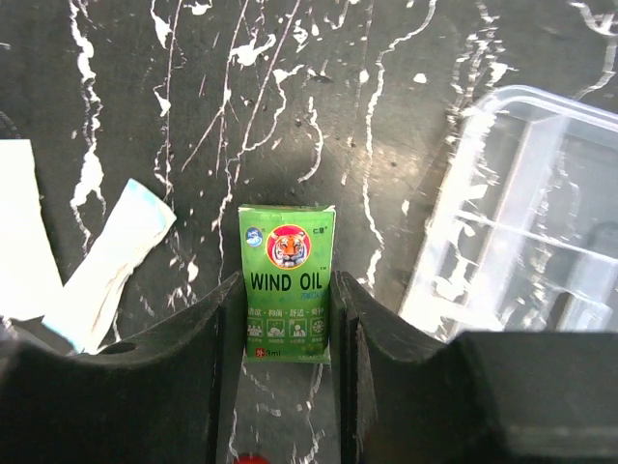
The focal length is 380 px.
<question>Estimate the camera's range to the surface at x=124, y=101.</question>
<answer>approx. 18.2cm</answer>
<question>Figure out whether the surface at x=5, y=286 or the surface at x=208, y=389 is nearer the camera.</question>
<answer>the surface at x=208, y=389</answer>
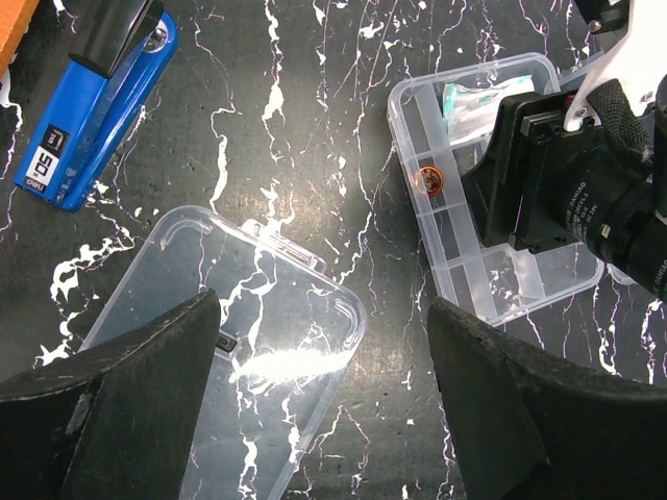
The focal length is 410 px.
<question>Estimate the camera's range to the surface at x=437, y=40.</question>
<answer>approx. 34.1cm</answer>
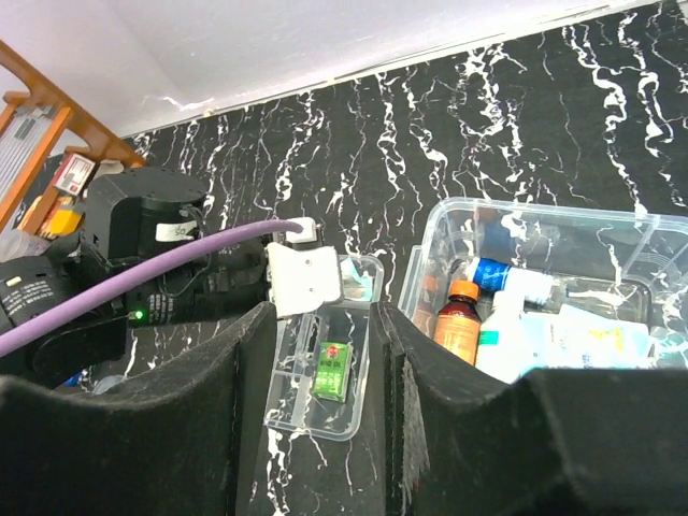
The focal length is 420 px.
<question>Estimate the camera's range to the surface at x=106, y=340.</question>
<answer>approx. 27.5cm</answer>
